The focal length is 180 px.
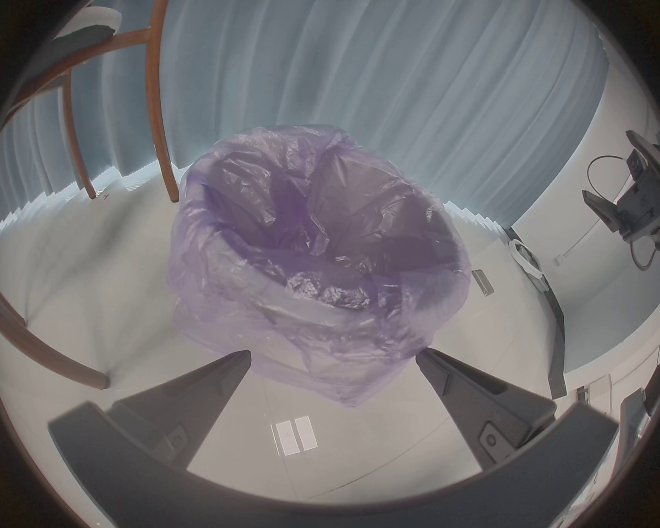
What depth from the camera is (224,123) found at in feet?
1.203

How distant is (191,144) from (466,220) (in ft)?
4.370

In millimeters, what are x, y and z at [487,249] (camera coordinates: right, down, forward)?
(870, -80, 777)

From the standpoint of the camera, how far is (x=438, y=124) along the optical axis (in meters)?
0.475

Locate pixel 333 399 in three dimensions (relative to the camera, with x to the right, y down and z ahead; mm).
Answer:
(5, 211, 235)

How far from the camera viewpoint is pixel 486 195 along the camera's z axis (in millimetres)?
833

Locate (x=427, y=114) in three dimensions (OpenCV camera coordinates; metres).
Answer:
(0.333, -0.510, 0.445)

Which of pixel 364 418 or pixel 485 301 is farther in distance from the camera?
pixel 485 301

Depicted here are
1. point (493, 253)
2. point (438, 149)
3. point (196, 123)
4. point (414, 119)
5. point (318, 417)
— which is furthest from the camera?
point (493, 253)

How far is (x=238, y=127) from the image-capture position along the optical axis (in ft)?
1.225

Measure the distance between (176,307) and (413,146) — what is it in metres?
0.821

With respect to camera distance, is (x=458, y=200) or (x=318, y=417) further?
(x=458, y=200)

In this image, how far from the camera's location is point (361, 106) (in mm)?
435

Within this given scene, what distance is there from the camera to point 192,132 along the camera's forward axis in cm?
34.5

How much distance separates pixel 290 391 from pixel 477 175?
115.8 centimetres

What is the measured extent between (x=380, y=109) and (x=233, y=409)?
759mm

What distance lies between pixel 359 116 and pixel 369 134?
69mm

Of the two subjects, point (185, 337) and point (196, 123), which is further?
point (196, 123)

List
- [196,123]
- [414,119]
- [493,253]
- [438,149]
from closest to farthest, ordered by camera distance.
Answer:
[196,123] → [414,119] → [438,149] → [493,253]

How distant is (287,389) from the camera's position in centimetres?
22.7

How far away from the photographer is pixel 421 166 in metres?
0.643

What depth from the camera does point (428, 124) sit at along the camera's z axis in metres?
0.470

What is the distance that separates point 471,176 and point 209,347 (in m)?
1.177
